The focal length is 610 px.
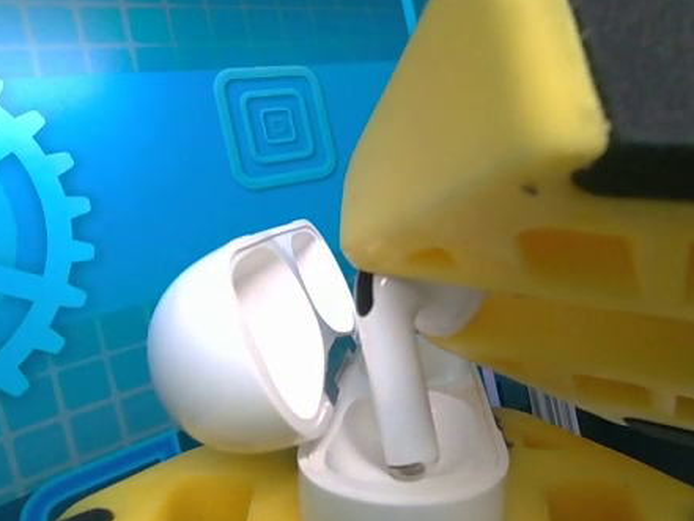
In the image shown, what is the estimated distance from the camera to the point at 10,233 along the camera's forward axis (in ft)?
1.537

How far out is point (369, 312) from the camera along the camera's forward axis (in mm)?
67

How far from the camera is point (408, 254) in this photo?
60 millimetres

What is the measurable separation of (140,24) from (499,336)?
53.4cm

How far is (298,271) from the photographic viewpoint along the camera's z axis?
0.259 ft

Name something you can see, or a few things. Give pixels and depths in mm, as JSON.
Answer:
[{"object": "lid-open white charging case", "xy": [397, 515], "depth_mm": 52}]

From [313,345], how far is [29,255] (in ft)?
1.534

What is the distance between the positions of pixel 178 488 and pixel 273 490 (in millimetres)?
10

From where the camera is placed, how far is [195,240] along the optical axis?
0.545 meters

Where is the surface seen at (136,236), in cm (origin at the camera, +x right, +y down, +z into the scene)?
(-17.3, -2.0, 51.8)

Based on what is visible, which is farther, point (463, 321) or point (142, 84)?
point (142, 84)

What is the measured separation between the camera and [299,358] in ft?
0.213

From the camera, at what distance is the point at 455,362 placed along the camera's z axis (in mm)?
76

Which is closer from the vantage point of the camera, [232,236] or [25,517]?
[25,517]

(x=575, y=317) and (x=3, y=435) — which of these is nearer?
(x=575, y=317)

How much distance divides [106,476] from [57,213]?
0.206 meters

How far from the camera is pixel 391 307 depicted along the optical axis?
6.6cm

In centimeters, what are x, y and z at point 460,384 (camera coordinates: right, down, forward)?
(1.3, 1.4, 7.0)
